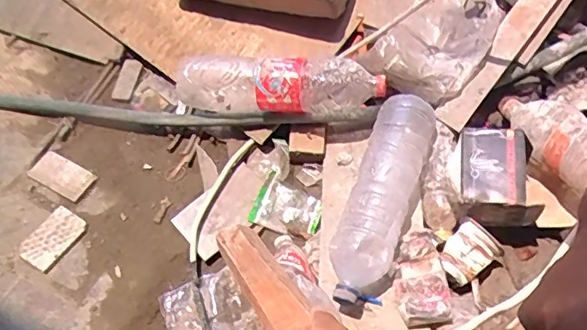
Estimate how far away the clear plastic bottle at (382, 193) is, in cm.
77.8
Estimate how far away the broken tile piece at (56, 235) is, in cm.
83.0
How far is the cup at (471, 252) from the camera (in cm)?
76.5
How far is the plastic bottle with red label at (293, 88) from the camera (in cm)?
86.3
